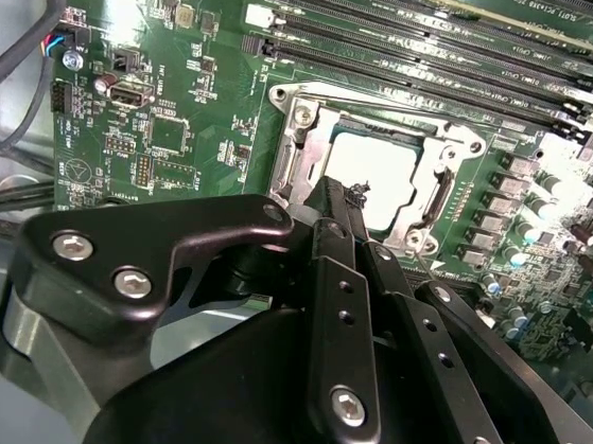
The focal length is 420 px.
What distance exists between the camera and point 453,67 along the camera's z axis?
0.579 ft

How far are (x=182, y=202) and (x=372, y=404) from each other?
0.195 feet

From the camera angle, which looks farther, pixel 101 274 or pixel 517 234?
pixel 517 234

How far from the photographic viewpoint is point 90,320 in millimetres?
66

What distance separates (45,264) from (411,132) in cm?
15.9

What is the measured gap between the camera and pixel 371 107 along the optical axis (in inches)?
7.25

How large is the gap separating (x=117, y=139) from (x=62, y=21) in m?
0.05

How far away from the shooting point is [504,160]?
19.8cm

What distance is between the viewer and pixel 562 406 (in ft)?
0.28

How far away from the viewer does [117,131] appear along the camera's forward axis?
7.57 inches

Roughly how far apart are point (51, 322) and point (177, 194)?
14.3 centimetres

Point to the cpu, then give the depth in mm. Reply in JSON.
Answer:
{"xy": [379, 169], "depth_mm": 192}

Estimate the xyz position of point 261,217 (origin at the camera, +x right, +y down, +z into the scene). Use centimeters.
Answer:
(-0.9, -0.1, 10.6)

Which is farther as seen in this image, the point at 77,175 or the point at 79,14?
the point at 77,175

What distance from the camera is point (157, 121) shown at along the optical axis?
190 millimetres

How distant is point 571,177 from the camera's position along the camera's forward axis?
0.667ft

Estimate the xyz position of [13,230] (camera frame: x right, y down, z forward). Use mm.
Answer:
(-157, 5, 233)

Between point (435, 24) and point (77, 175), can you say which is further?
point (77, 175)
